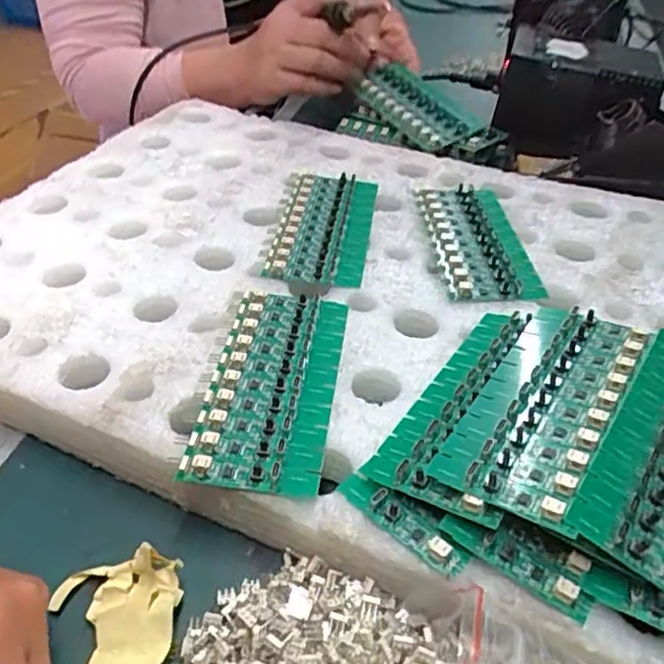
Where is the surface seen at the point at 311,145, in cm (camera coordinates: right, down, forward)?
(-1.8, -16.2, 57.3)

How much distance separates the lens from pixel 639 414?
29.0 cm

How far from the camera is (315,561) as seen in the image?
28.8cm

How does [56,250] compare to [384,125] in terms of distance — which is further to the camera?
[384,125]

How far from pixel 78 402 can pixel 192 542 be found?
0.291ft

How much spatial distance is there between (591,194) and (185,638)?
426 millimetres

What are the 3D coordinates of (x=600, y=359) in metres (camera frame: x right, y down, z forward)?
(0.131, 0.014, 0.322)

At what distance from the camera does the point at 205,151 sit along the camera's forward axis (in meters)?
0.547

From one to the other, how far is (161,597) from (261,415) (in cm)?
9.1

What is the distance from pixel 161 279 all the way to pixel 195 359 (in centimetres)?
8.2

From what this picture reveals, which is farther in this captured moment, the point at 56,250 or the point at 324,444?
the point at 56,250

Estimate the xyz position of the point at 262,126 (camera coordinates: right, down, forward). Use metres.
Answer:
(-0.064, -0.189, 0.607)

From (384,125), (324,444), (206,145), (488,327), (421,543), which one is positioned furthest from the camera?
(384,125)

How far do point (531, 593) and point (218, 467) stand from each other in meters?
0.140

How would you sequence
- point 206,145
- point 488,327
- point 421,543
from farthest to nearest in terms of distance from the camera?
point 206,145 > point 488,327 > point 421,543

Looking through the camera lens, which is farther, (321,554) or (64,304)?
(64,304)

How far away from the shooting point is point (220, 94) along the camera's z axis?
702 millimetres

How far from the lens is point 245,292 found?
0.391 m

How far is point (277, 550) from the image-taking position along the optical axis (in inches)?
11.82

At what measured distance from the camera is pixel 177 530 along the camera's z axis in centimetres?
31.2

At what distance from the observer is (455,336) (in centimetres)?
37.4

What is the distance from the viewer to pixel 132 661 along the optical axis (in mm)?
255

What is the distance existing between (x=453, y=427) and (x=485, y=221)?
0.713 feet
